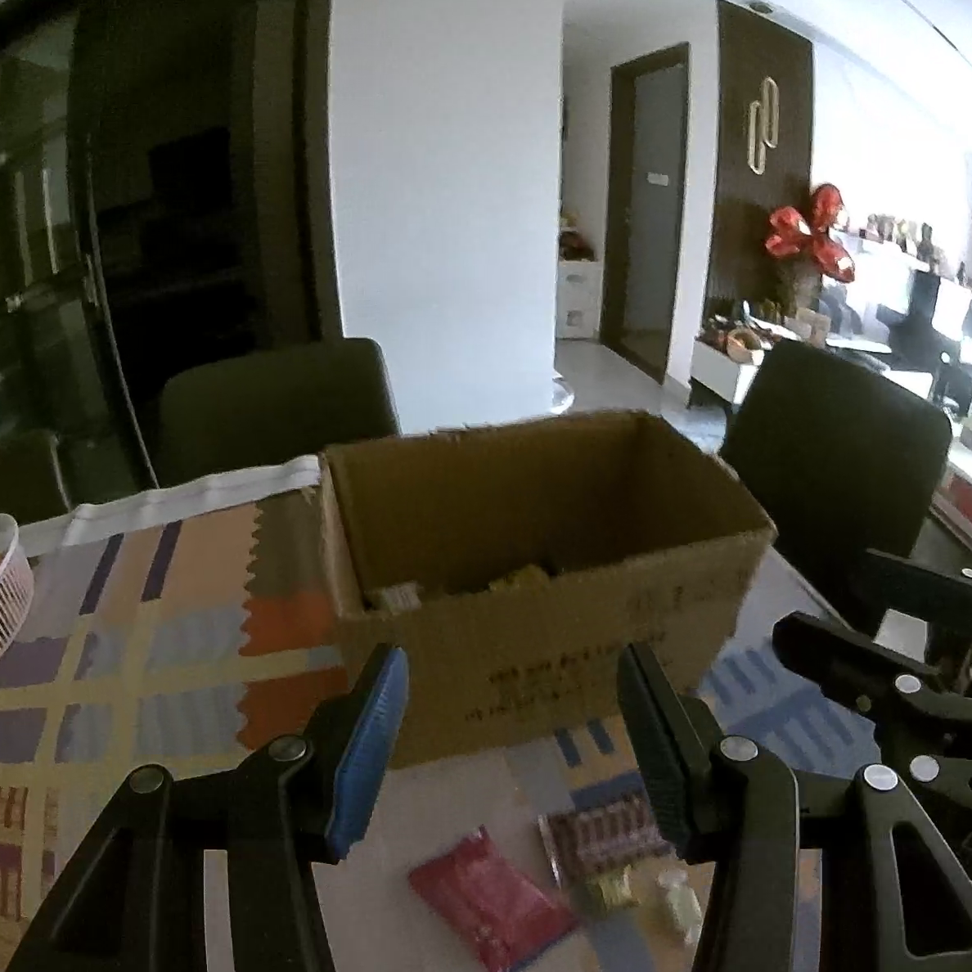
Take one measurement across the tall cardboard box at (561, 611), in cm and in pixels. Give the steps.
True size ≈ 20.1 cm
Opposite edges: (524, 423), (583, 722)
Size in pixels = √((583 − 524)² + (722 − 423)²) = 305 px
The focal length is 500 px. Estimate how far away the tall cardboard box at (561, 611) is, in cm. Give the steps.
Depth = focal length × true size ÷ size in pixels = 500 × 20.1 ÷ 305 = 33.0 cm
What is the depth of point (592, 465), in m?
0.367
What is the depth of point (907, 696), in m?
0.083
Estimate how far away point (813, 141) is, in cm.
175.3
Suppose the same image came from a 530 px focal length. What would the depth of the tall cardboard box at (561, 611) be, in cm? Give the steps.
Depth = focal length × true size ÷ size in pixels = 530 × 20.1 ÷ 305 = 34.9 cm
